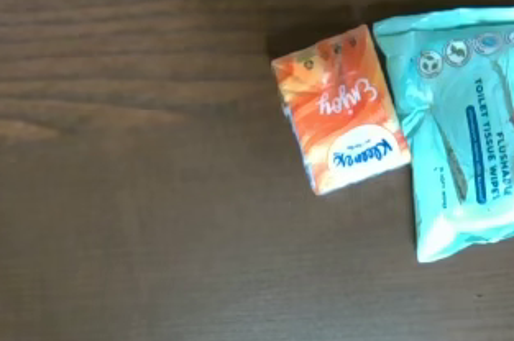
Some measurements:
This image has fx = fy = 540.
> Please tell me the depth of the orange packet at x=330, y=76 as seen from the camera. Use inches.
The depth is 10.7 in.
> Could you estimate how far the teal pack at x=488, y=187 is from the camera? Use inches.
10.1 in from the camera.
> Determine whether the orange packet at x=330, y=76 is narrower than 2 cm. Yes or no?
no
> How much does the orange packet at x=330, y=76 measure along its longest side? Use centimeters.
I make the orange packet at x=330, y=76 about 7.3 cm.
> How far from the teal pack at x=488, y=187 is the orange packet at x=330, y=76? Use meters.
Around 0.096 m.
